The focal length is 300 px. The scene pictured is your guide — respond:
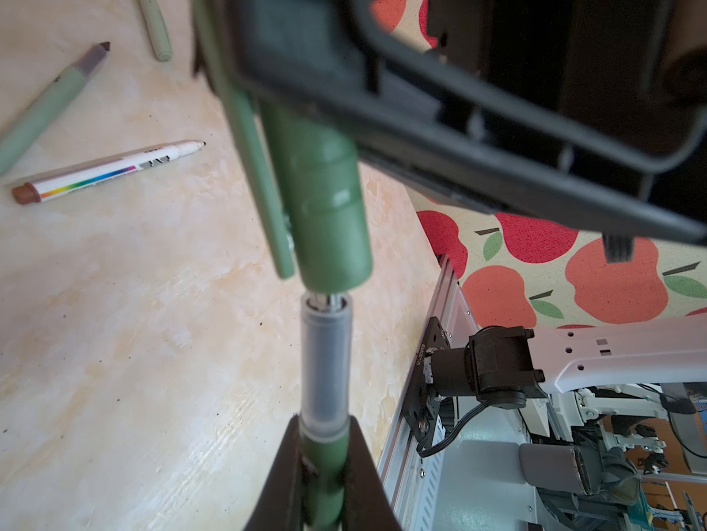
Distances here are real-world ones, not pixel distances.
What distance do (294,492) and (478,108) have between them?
0.076 meters

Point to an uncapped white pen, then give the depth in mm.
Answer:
[110,173], 172 mm

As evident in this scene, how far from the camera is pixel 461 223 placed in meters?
0.678

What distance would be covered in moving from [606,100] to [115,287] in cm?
22.3

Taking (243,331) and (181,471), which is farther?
(243,331)

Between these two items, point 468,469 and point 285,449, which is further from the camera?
point 468,469

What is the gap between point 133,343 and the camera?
16.9 cm

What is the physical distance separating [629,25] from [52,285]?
0.231 meters

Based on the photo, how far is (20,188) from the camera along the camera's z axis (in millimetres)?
136

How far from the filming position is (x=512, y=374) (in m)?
0.383

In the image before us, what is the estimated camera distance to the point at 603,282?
63.3 cm

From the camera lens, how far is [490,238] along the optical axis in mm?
671

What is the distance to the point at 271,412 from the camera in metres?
0.238

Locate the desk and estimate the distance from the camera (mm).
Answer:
[87,322], 153 mm

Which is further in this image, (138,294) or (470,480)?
(470,480)

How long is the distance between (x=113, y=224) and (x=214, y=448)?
6.07 inches

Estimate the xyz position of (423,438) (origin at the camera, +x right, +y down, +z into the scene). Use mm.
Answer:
(88, 208, 400)

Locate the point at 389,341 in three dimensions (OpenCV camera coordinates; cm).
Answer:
(4.7, 9.7, 41.8)

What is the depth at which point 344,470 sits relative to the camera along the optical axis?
74mm

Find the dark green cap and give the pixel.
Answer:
[328,220]
